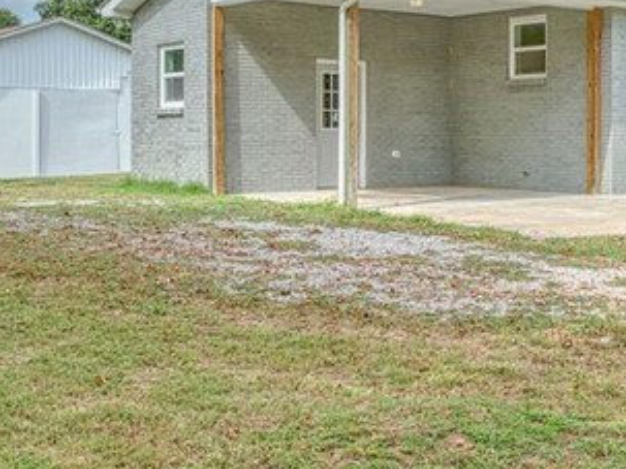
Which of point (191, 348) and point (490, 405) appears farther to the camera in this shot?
point (191, 348)

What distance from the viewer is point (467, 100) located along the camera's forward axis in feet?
55.6

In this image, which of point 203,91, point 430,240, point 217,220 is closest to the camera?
point 430,240

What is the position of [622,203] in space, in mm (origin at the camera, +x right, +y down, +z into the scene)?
(4189, -405, 13411)

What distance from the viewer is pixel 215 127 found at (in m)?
15.1

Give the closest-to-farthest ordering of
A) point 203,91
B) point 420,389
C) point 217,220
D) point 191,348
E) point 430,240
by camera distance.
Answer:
point 420,389
point 191,348
point 430,240
point 217,220
point 203,91

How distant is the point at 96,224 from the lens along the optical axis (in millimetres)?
11312

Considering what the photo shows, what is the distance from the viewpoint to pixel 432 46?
55.7 feet

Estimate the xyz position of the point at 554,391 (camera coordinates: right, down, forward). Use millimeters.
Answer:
(1089, 710, 4553)

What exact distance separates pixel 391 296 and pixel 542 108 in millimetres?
9476

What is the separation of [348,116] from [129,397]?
26.5ft

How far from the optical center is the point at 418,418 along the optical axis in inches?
164

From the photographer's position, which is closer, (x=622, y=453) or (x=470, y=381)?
(x=622, y=453)

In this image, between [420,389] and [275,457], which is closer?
[275,457]

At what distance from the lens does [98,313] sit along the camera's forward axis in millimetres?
6499

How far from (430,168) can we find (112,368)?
12.5 m

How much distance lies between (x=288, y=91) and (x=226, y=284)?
8560 millimetres

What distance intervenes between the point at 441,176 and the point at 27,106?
1032 centimetres

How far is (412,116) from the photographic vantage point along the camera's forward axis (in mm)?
16888

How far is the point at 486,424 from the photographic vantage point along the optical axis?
13.3 feet

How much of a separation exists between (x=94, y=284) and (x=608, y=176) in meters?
9.38

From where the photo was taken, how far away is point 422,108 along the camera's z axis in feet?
55.7

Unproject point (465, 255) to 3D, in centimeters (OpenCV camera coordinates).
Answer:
(132, 18, 871)
